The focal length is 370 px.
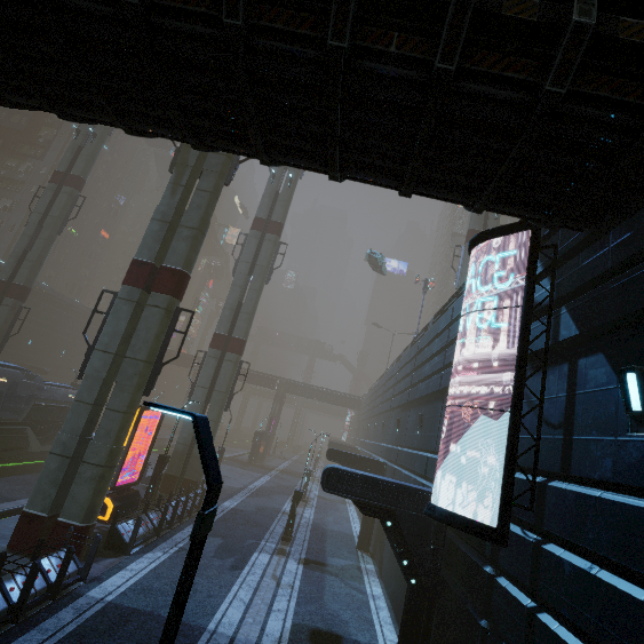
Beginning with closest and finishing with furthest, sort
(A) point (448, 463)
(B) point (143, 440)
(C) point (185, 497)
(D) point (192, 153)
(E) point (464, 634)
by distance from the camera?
(E) point (464, 634) → (A) point (448, 463) → (D) point (192, 153) → (C) point (185, 497) → (B) point (143, 440)

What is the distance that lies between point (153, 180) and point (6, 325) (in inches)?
2565

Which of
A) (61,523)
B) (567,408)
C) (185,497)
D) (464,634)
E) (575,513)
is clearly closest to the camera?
(575,513)

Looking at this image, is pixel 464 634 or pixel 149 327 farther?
pixel 149 327

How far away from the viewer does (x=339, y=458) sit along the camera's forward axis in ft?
70.5

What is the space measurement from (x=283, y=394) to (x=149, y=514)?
42007 millimetres

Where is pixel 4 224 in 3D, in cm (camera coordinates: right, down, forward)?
(-4081, -1243, 4969)

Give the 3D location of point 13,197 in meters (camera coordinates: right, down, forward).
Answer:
(-40.71, -16.41, 51.08)

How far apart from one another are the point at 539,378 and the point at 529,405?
24.5 inches

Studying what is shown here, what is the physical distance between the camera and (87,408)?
12.8 metres

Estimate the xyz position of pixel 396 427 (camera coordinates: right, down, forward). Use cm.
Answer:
(465, 654, 2227)

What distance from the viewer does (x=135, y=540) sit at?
1399 cm

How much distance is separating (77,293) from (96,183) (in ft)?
58.7

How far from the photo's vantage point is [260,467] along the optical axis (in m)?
43.3

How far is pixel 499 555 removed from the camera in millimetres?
6699

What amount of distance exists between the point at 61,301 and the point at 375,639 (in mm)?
50652

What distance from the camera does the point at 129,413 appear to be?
507 inches

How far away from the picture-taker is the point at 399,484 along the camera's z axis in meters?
9.91

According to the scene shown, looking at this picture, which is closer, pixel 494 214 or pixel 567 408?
pixel 567 408

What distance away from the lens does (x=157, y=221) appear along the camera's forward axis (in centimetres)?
1484

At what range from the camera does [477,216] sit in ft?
87.9

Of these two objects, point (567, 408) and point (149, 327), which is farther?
point (149, 327)

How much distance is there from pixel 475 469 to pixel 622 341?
16.1 feet
